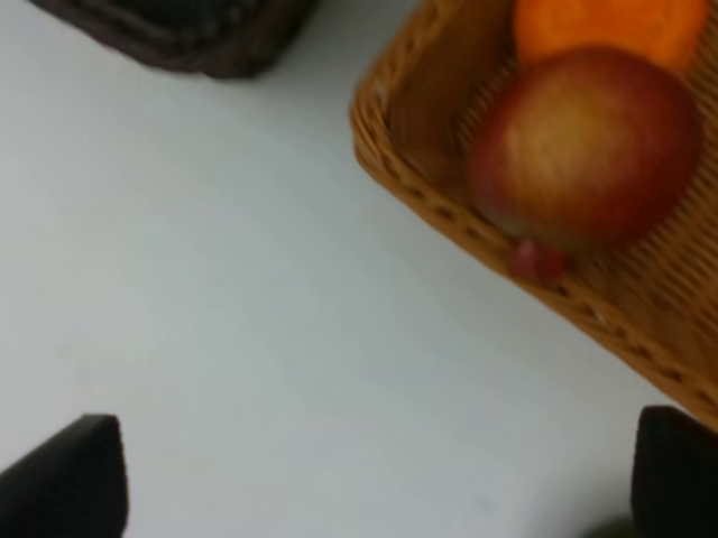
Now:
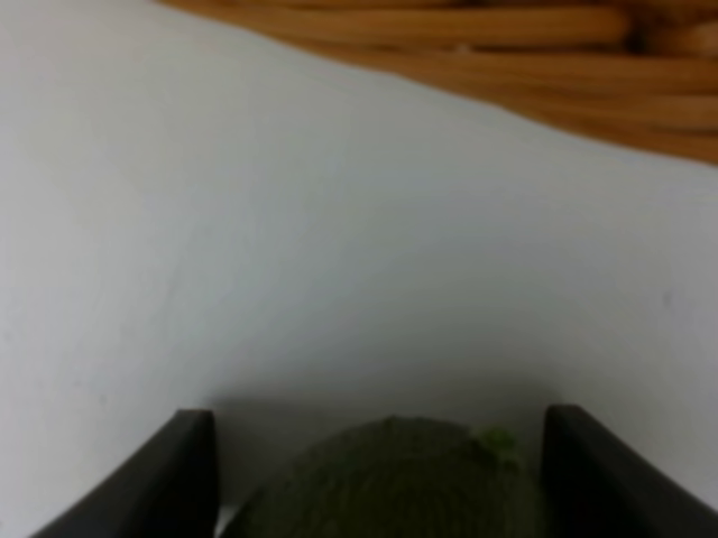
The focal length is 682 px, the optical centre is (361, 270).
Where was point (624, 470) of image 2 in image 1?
on the gripper
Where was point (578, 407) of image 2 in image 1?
on the gripper
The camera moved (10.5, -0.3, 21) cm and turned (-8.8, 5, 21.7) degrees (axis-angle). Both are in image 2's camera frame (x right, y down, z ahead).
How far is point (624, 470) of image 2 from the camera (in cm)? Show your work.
Match in image 1: it moves with the camera, so can't triangulate
Estimated depth ≈ 9.3 cm
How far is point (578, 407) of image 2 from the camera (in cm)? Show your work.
Match in image 1: it moves with the camera, so can't triangulate
Estimated depth ≈ 11.6 cm
